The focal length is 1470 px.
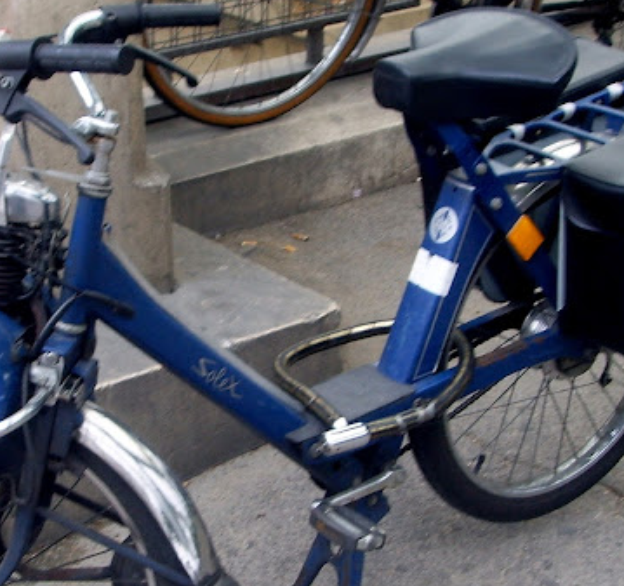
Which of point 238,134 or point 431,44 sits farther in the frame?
point 238,134

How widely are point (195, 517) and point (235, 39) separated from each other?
9.20ft

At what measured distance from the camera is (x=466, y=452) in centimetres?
377

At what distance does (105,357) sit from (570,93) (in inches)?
49.9

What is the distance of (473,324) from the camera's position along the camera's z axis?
3.23m

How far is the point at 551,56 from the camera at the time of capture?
3002 millimetres

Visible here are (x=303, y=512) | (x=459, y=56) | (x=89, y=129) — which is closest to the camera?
(x=89, y=129)

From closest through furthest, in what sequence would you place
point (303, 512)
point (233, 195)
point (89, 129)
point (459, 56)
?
point (89, 129) < point (459, 56) < point (303, 512) < point (233, 195)

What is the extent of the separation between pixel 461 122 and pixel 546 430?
1.17 m

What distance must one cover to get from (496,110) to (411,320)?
18.8 inches

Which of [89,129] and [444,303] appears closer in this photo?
[89,129]

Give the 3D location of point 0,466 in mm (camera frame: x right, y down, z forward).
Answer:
(-542, 303, 2550)

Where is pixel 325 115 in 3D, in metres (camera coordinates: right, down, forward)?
(0.05, -0.63, 5.20)

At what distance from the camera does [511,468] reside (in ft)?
12.1

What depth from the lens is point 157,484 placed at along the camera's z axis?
250 cm

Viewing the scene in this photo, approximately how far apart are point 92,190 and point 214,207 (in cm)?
235

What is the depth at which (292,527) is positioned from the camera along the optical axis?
3.55 meters

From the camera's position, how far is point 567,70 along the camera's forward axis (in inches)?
117

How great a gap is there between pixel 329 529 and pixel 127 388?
0.76 m

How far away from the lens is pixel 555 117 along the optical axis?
322 centimetres

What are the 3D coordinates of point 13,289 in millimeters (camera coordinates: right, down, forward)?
(-501, -6, 2458)

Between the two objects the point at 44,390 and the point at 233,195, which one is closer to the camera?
the point at 44,390

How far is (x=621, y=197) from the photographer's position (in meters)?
2.82
